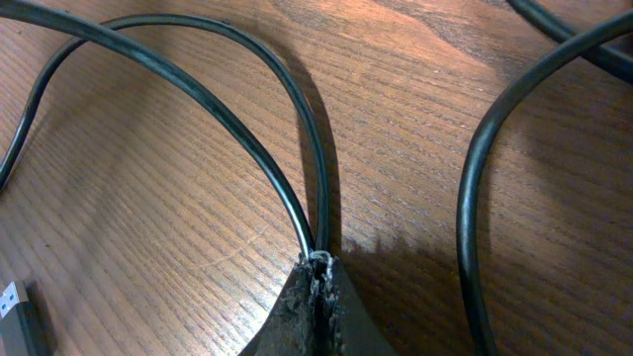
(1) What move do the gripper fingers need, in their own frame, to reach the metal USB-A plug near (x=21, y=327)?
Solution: 12.1 cm to the left, 4.0 cm down and 2.1 cm forward
